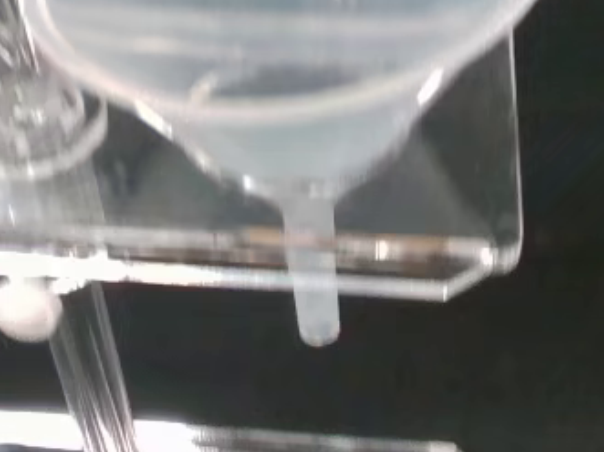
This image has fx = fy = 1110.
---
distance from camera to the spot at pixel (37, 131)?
about 8.4 in
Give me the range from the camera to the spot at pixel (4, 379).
about 15.7 in
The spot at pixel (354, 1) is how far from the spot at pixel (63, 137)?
about 2.5 in
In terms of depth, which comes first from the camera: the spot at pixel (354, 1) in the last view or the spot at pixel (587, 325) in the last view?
the spot at pixel (354, 1) in the last view
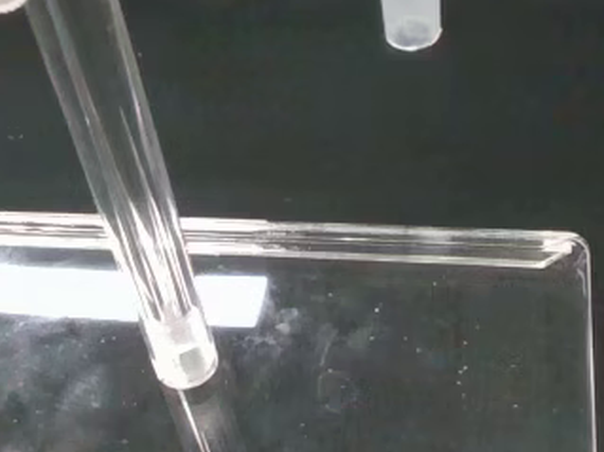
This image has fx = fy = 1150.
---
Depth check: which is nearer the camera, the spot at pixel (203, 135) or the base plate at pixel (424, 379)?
the base plate at pixel (424, 379)
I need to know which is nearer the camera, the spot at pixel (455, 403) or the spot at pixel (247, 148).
the spot at pixel (455, 403)
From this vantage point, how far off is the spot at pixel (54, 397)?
about 11.4 in
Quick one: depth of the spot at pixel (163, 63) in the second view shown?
about 14.7 in
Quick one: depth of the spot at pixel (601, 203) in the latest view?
about 12.4 in
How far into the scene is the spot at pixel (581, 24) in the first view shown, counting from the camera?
about 21.7 in
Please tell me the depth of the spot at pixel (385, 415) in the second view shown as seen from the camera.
about 10.8 in
